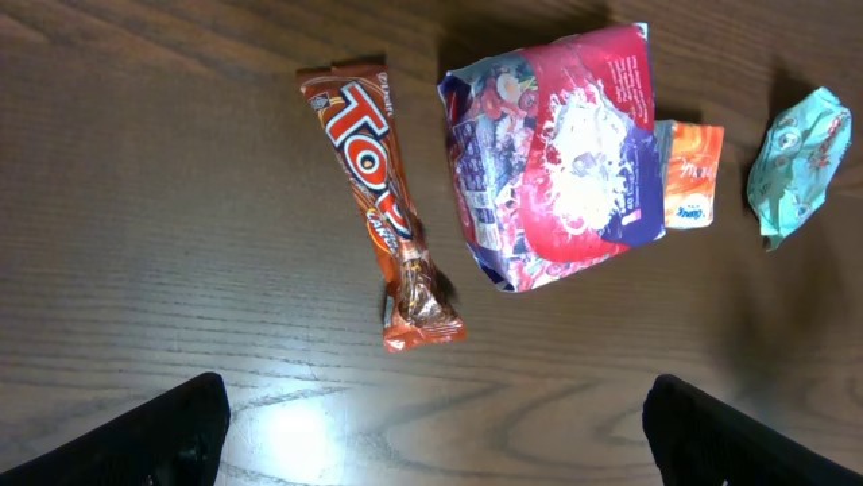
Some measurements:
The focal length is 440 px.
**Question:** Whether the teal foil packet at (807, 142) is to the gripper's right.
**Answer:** yes

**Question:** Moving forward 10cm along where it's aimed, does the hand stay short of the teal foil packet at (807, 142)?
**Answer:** yes

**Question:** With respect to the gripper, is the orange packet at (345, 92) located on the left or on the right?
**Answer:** left

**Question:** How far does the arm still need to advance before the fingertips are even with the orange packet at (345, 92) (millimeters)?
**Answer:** 175mm

